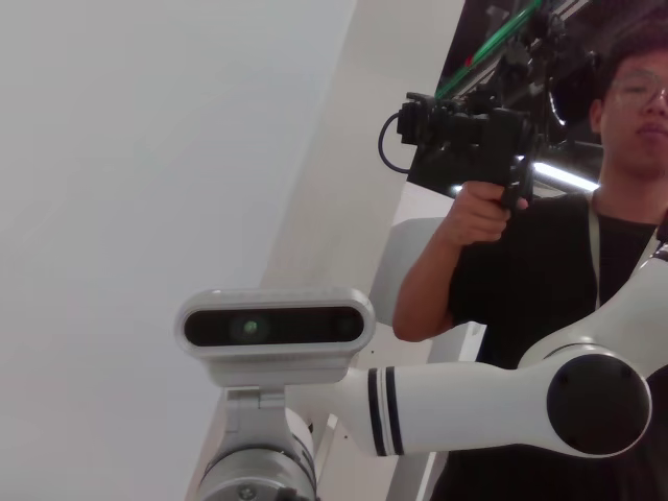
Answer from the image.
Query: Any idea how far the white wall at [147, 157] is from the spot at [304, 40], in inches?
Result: My estimate is 9in.
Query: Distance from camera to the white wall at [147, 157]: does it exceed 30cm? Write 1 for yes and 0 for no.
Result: 1
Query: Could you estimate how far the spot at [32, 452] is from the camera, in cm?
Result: The camera is 63cm from the spot at [32, 452].
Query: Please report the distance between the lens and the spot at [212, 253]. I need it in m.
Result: I'd say 0.69m.
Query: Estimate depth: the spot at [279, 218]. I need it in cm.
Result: Approximately 71cm.
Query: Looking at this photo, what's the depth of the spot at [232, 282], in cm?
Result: About 69cm from the camera.
